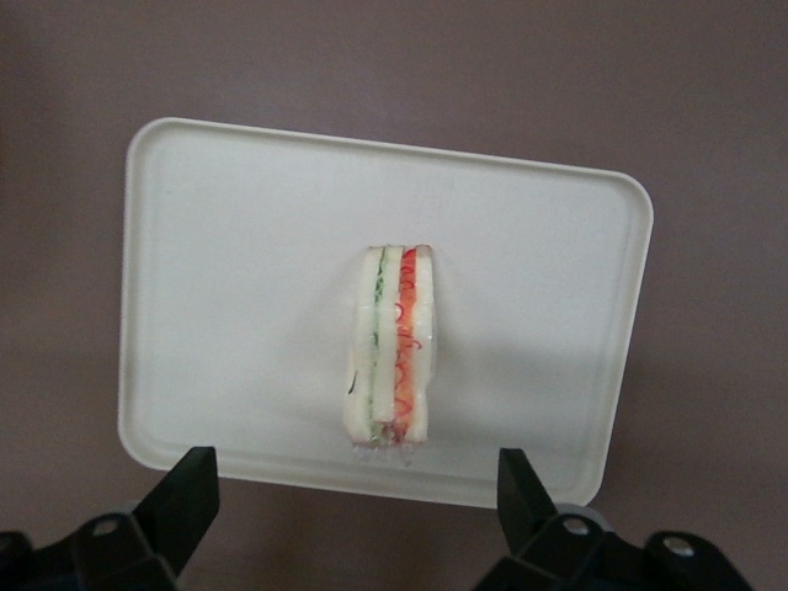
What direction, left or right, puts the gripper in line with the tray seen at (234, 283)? left
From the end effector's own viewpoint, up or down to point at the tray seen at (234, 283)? up
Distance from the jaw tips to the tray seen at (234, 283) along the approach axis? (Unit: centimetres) 19.6cm
